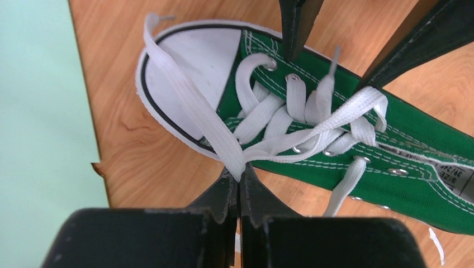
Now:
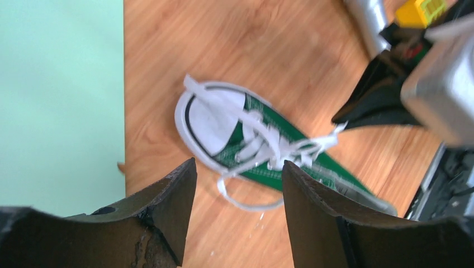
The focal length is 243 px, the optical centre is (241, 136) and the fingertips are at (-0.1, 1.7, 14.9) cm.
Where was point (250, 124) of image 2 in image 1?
[248, 81]
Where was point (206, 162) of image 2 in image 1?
[196, 149]
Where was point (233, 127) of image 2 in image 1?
[220, 89]
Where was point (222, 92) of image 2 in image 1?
[205, 35]
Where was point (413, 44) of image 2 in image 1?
out of view
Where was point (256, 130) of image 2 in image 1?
[264, 89]
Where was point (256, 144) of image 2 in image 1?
[264, 112]
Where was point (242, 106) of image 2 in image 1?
[234, 54]
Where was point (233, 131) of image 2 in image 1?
[221, 97]
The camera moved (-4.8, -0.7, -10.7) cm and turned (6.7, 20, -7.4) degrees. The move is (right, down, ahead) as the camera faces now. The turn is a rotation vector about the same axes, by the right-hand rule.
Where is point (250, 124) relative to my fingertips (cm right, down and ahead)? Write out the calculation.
Same point in image 1: (248, 81)
Lens distortion: small
Without the rotation = (248, 81) rotated by (-6.7, -20, 7.4) degrees = (167, 104)
Disparity in x = 167 - 250 = -83 px
Pixels from centre = 167 - 241 = -74 px
Depth = (focal length · move right - pixels from centre · move ahead) / disparity = (243 · (-4.8) - (-74) · (-10.7)) / (-83) = (-1166.4 - 791.8) / (-83) = -1958.2 / (-83) = 23.6 cm
Right of the camera = (x - centre x) · depth / focal length = (250 - 241) · 23.6 / 243 = 0.9 cm
Down from the camera = (y - centre y) · depth / focal length = (124 - 136) · 23.6 / 243 = -1.2 cm
Offset = (right, down, depth) - fingertips = (0.9, -1.2, 23.6) - (-0.1, 1.7, 14.9) = (1.0, -2.9, 8.7) cm
Is that point where the fingertips would close? no
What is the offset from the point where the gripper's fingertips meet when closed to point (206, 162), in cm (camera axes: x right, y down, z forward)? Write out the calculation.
Same point in image 1: (196, 149)
Lens distortion: small
Without the rotation = (196, 149) rotated by (-6.7, -20, 7.4) degrees = (93, 169)
Disparity in x = 93 - 206 = -113 px
Pixels from centre = 93 - 241 = -148 px
Depth = (focal length · move right - pixels from centre · move ahead) / disparity = (243 · (-4.8) - (-148) · (-10.7)) / (-113) = (-1166.4 - 1583.6) / (-113) = -2750 / (-113) = 24.3 cm
Right of the camera = (x - centre x) · depth / focal length = (206 - 241) · 24.3 / 243 = -3.5 cm
Down from the camera = (y - centre y) · depth / focal length = (162 - 136) · 24.3 / 243 = 2.6 cm
Offset = (right, down, depth) - fingertips = (-3.5, 2.6, 24.3) - (-0.1, 1.7, 14.9) = (-3.4, 0.9, 9.4) cm
Is that point where the fingertips would close? no
